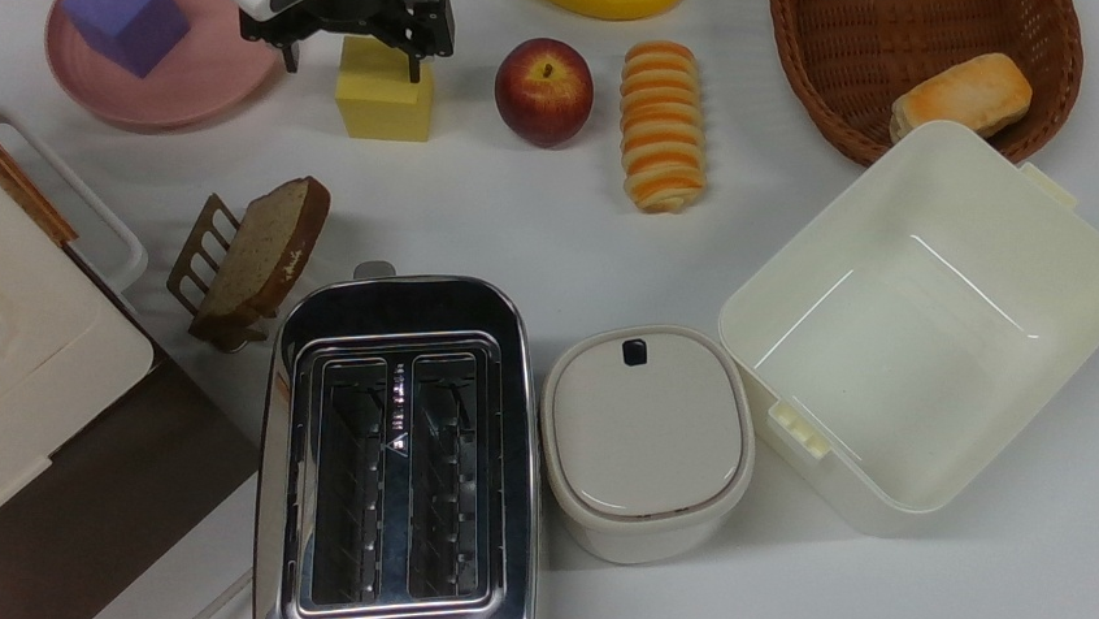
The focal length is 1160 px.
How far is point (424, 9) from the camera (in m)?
0.832
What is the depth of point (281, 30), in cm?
84.6
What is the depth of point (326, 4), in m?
0.771
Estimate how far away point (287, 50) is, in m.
0.867
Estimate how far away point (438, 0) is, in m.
0.824
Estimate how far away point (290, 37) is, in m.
0.851
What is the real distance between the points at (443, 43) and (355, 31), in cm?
6.4
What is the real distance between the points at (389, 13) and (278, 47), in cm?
10.6
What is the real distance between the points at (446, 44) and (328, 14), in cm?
10.4
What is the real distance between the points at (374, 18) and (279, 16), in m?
0.083
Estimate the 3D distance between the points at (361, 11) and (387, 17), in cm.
4.8
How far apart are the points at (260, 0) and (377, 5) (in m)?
0.106
